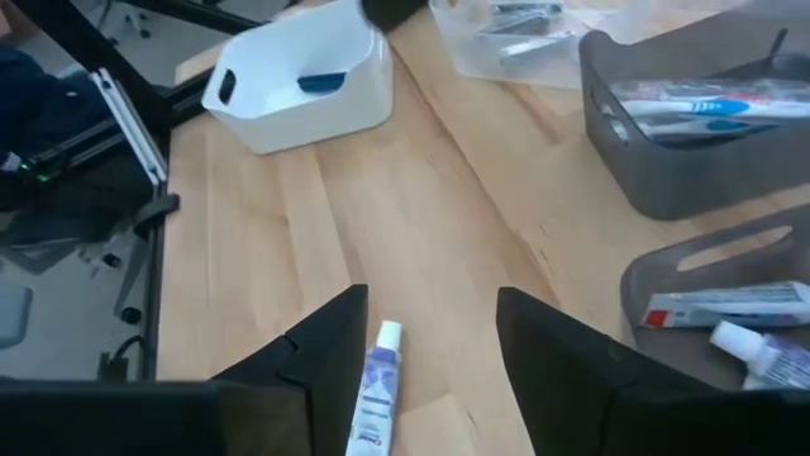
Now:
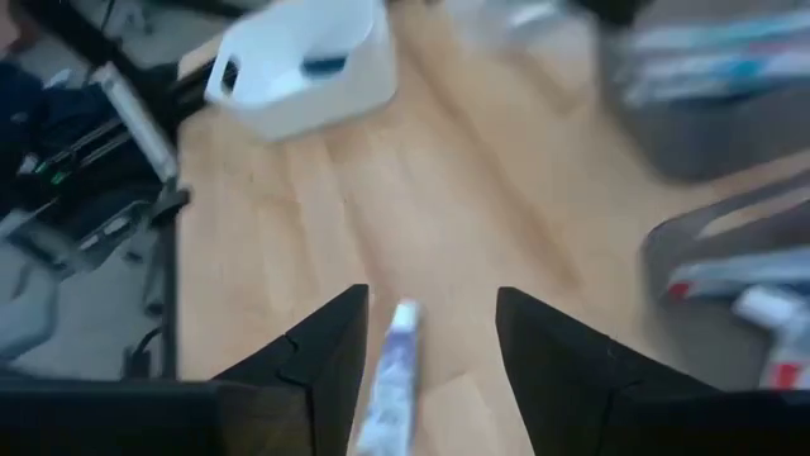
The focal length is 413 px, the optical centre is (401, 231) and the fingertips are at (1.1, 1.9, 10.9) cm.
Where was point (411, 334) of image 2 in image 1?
[394, 354]
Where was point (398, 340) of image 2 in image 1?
[379, 359]
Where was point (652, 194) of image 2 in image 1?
[635, 225]
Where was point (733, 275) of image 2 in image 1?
[711, 307]
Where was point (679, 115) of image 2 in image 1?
[662, 152]
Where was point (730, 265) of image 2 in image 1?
[708, 297]
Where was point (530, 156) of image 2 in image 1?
[519, 182]
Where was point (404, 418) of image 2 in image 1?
[383, 438]
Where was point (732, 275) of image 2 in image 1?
[709, 307]
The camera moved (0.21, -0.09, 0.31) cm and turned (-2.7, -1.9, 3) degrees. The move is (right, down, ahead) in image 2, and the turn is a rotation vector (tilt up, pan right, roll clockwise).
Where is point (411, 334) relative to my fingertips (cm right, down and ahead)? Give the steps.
Match in image 1: (394, 354)
Lens distortion: small
Corrected for the turn = (394, 354) rotated by (2.7, 1.9, -3) degrees = (414, 333)
Parallax in x = 414 - 411 = 3 px, too small to triangulate
Depth ≈ 28.3 cm
Right of the camera = (x - centre x) × depth / focal length = (411 - 401) × 28.3 / 413 = 0.7 cm
Down from the camera = (y - centre y) × depth / focal length = (334 - 231) × 28.3 / 413 = 7.1 cm
Offset = (right, down, depth) - fingertips = (0.7, 7.1, 28.3) - (1.1, 1.9, 10.9) = (-0.4, 5.2, 17.4) cm
Would closing now pinch that exact spot? no
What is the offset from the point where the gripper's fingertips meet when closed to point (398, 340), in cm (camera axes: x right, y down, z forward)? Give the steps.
Match in image 1: (379, 359)
Lens distortion: small
Corrected for the turn = (379, 359) rotated by (2.7, 1.9, -3) degrees = (399, 338)
Parallax in y = 338 - 340 = -2 px, too small to triangulate
Depth ≈ 28.2 cm
Right of the camera = (x - centre x) × depth / focal length = (398 - 401) × 28.2 / 413 = -0.2 cm
Down from the camera = (y - centre y) × depth / focal length = (340 - 231) × 28.2 / 413 = 7.4 cm
Offset = (right, down, depth) - fingertips = (-0.2, 7.4, 28.2) - (1.1, 1.9, 10.9) = (-1.3, 5.5, 17.3) cm
Would closing now pinch that exact spot? no
